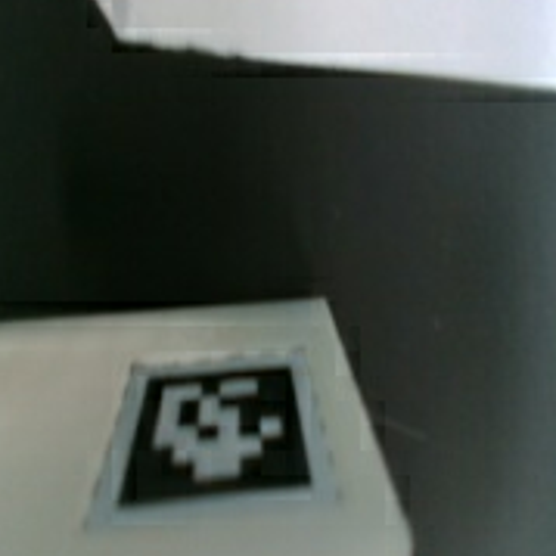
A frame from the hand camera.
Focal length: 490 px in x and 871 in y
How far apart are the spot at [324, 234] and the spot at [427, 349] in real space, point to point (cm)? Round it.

Best guess: 2 centimeters.

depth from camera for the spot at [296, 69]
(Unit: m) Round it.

0.08 meters or so.

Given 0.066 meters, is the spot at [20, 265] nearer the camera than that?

No

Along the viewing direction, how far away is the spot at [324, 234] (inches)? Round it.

That's 3 inches.

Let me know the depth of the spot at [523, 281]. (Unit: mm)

Maybe 92 millimeters.

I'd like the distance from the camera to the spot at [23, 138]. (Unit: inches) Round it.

3 inches.

